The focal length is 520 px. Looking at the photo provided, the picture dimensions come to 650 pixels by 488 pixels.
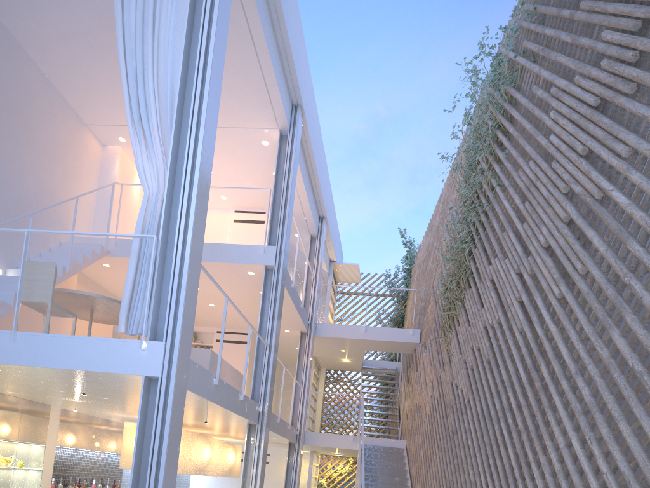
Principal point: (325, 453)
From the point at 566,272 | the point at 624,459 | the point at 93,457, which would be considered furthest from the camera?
the point at 93,457

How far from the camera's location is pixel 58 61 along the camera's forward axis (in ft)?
12.8

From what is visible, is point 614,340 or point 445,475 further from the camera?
point 445,475

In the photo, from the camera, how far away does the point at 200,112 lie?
2.51m

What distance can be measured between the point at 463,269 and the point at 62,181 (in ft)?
11.1

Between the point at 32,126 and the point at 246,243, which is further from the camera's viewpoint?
the point at 246,243

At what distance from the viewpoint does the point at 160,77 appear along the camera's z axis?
269 cm

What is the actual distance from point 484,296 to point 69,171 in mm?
3646

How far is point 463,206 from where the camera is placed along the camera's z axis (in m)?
4.17

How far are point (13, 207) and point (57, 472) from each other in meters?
2.24

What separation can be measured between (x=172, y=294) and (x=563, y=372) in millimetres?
1754

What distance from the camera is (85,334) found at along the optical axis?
5099mm

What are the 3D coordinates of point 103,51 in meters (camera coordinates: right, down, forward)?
(-1.60, -2.90, 3.76)

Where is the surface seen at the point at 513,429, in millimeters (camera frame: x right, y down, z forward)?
(930, -120, 2572)

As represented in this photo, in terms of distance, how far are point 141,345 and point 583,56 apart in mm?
2379

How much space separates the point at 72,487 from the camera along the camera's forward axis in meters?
4.93

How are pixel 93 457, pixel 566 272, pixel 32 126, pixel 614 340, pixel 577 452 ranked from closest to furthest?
1. pixel 614 340
2. pixel 577 452
3. pixel 566 272
4. pixel 32 126
5. pixel 93 457

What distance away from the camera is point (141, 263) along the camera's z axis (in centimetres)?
261

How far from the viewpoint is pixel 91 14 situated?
136 inches

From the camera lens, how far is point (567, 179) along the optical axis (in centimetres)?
220

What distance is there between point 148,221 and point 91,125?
9.50ft

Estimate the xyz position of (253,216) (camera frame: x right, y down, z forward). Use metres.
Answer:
(-0.79, -2.63, 5.79)

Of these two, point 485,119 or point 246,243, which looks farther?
point 246,243
